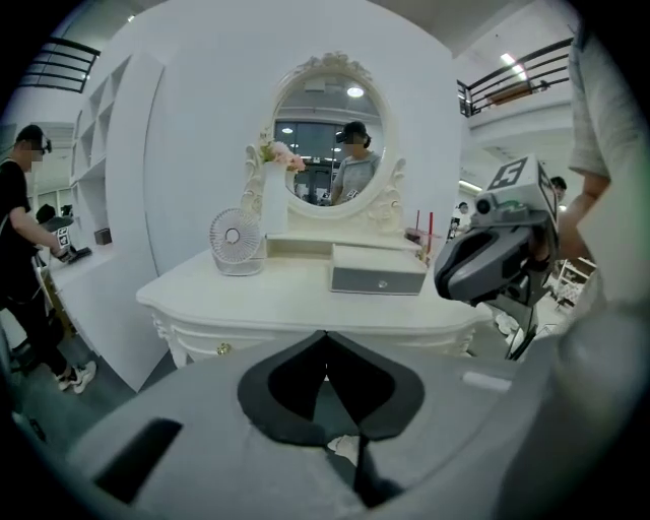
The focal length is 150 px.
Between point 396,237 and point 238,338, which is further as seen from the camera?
point 396,237

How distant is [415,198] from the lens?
1.938 feet

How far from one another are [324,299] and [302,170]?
0.55 m

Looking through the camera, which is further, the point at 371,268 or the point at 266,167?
the point at 266,167

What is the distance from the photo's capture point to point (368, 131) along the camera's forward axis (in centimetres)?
54.4

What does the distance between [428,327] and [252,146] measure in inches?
30.32

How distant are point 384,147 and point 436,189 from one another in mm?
311

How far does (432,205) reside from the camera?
607 millimetres

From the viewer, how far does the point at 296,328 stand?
0.27 m

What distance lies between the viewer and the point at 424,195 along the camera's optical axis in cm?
58.9

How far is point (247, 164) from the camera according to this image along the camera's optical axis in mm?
504

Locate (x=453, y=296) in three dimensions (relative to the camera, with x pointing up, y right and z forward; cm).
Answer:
(-3.2, 10.3, 10.1)

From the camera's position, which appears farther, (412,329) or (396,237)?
(396,237)

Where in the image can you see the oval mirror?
[330, 141]

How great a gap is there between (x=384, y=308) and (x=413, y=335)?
0.09 metres

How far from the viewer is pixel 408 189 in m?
0.58

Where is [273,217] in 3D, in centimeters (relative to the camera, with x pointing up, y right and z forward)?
(13.4, -17.5, 50.0)

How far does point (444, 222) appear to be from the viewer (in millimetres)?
641
